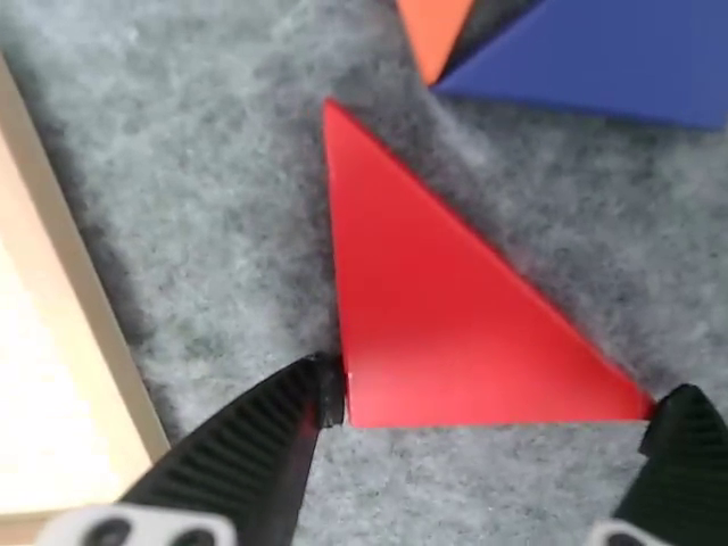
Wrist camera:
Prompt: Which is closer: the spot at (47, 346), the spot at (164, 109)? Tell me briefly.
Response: Going with the spot at (164, 109).

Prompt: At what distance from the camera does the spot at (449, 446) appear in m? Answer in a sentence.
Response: Its depth is about 0.127 m.

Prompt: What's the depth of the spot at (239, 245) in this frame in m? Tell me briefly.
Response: Maybe 0.104 m.

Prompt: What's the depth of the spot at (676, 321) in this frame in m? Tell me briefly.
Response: Estimated at 0.109 m.

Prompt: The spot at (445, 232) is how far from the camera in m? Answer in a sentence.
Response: That's 0.096 m.

